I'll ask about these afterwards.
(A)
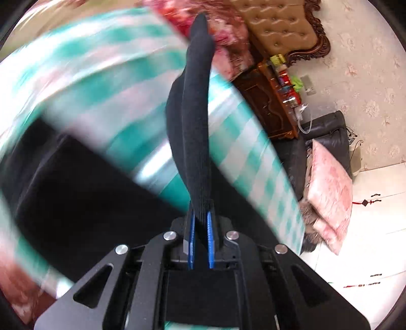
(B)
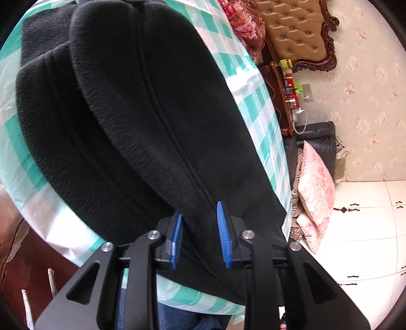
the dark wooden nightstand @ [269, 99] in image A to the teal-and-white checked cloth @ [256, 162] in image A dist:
0.66 meters.
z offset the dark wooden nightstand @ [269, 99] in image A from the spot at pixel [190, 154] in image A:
0.77 meters.
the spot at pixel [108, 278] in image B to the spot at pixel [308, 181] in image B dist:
1.03 meters.
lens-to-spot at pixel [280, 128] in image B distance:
1.06 meters.
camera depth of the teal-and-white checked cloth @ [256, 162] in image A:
0.45 meters.
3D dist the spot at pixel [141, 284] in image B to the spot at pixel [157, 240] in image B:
0.03 meters.
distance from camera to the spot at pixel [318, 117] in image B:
1.16 meters.
